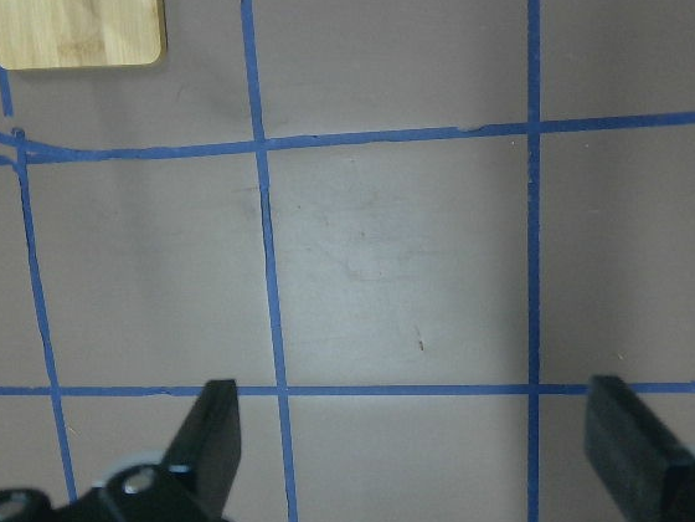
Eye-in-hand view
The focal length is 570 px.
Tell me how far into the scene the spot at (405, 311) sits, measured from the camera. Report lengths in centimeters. From where the picture was taken, the spot at (405, 311) is about 51.9 cm away.
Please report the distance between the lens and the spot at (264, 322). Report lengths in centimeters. The range from the camera to the spot at (264, 322) is 53.9 cm.
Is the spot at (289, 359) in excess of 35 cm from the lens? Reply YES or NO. YES
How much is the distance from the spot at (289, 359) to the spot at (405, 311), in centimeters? The spot at (405, 311) lies at a distance from the spot at (289, 359) of about 11.8 cm.
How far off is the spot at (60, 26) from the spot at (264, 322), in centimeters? Measured point to point, the spot at (264, 322) and the spot at (60, 26) are 31.7 cm apart.
